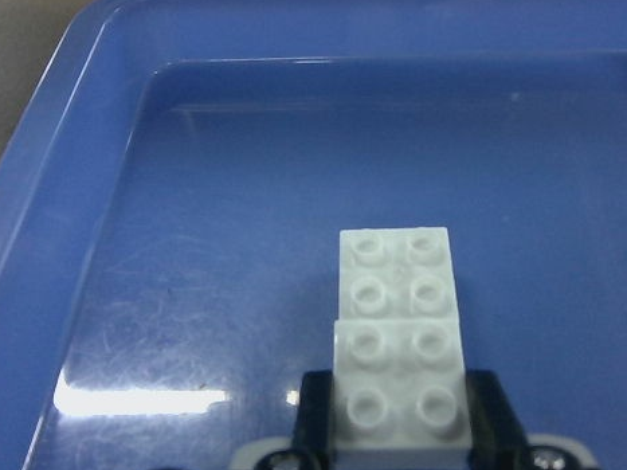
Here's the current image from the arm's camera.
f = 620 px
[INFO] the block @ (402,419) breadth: 31 mm
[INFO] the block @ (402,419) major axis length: 66 mm
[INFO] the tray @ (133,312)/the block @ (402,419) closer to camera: the block
